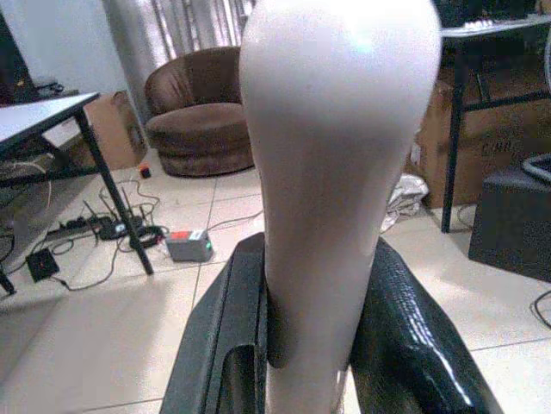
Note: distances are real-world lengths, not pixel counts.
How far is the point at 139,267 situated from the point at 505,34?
1385 millimetres

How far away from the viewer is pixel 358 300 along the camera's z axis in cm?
6.7

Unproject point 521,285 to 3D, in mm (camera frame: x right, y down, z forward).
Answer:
(698, 225, 992)

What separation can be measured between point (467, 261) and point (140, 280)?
3.623 feet

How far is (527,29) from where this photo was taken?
0.93m

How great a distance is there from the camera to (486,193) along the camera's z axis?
0.98 m

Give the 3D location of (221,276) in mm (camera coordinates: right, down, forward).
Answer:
(-11, 14, 71)

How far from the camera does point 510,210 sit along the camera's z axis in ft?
3.14

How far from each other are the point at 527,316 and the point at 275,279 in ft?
3.62

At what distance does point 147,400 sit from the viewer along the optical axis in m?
0.86

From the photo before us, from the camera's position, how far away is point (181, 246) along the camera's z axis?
1283 millimetres

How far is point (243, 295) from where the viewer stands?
0.06 metres

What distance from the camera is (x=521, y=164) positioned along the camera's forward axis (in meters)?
0.98

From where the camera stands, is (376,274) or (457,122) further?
(457,122)

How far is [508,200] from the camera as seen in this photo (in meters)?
0.95

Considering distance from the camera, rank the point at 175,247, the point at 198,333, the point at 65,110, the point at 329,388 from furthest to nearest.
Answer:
1. the point at 175,247
2. the point at 65,110
3. the point at 329,388
4. the point at 198,333

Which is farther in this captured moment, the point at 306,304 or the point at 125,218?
the point at 125,218

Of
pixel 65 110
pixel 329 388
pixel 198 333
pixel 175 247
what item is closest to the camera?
pixel 198 333

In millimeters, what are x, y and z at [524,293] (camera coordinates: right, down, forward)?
(691, 241, 968)

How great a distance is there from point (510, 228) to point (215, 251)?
970mm

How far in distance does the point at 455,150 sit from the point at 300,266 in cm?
120.3

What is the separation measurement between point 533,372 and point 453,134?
0.67 metres
